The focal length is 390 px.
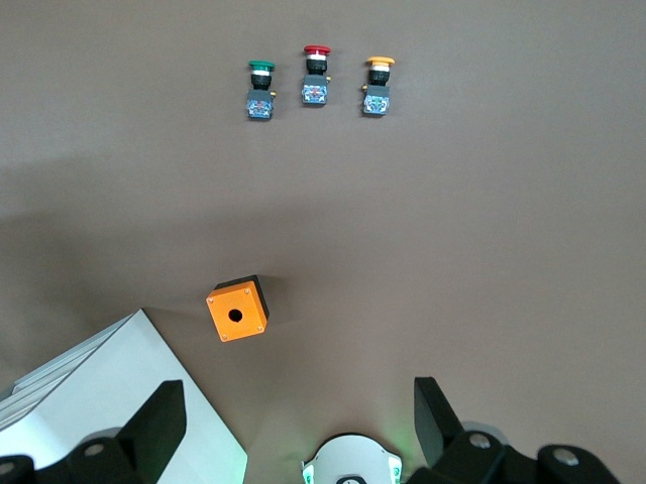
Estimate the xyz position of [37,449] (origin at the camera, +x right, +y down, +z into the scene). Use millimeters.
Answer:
(-292, 210, 394)

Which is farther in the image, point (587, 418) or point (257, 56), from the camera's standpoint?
point (587, 418)

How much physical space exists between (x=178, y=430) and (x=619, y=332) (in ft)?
2.58

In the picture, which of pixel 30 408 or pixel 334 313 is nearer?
pixel 30 408

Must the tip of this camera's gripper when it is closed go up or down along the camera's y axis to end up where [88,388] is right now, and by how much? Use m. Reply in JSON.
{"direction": "down", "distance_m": 0.120}

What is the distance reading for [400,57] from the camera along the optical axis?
0.57 m

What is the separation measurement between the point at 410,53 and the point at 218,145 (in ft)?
1.04

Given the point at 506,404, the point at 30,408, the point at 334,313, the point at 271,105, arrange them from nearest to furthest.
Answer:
1. the point at 30,408
2. the point at 271,105
3. the point at 334,313
4. the point at 506,404

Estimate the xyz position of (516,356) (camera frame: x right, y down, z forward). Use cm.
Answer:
(34.0, 20.2, 69.2)

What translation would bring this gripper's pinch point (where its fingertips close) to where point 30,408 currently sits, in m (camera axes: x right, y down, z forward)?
(-0.300, 0.115, 0.245)

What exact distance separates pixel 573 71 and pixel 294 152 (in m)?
0.43

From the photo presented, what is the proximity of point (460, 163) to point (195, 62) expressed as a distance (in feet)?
1.41

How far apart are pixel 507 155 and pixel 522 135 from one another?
1.44 inches

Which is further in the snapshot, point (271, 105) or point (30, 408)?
point (271, 105)

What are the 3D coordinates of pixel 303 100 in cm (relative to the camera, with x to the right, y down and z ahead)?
(-3.2, -20.8, 56.5)

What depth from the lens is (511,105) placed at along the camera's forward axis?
1.917 ft

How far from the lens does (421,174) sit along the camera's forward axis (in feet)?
2.01

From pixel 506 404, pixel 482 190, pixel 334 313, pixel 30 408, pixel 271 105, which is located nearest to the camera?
pixel 30 408

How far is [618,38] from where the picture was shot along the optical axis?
55.9cm

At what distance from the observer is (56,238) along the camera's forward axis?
2.109 feet

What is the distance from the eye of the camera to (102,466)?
0.318 feet

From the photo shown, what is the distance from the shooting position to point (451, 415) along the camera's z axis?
119mm

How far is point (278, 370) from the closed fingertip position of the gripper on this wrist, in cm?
57.0

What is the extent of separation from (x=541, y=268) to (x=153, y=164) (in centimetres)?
65.4

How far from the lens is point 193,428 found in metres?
0.64

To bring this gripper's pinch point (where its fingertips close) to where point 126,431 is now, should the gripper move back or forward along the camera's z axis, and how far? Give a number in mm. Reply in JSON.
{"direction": "back", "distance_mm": 49}

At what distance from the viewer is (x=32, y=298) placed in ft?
2.20
